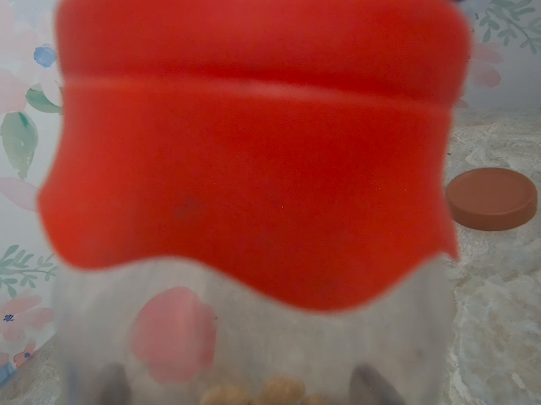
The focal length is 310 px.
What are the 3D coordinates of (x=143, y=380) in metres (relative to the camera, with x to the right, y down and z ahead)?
(-0.025, 0.032, 0.059)

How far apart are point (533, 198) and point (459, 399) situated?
0.212 metres

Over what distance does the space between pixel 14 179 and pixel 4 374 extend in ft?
0.962

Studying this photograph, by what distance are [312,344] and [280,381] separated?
16 mm

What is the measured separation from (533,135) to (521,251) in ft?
0.634

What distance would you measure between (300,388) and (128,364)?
3.5 cm

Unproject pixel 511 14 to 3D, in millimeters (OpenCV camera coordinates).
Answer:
(341, -253, 485)

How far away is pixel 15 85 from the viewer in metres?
0.406

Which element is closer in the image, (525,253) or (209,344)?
(209,344)

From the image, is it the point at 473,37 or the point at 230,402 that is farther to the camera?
the point at 473,37

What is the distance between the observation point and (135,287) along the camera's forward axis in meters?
0.075

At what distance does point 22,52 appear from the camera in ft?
1.328

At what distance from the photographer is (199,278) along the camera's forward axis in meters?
0.074

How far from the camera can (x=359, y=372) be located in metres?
0.091

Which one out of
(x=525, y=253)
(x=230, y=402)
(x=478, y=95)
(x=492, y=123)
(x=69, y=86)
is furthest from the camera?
(x=478, y=95)

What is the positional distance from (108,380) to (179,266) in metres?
0.026

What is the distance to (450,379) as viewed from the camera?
27.5 centimetres

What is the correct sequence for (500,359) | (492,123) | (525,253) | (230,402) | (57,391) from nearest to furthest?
(230,402) < (500,359) < (525,253) < (57,391) < (492,123)

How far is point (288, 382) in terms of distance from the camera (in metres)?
0.065

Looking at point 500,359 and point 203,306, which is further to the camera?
point 500,359

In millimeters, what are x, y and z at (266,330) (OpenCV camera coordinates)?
(-1, 28, 73)

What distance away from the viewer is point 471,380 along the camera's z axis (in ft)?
0.889

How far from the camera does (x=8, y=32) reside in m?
0.391
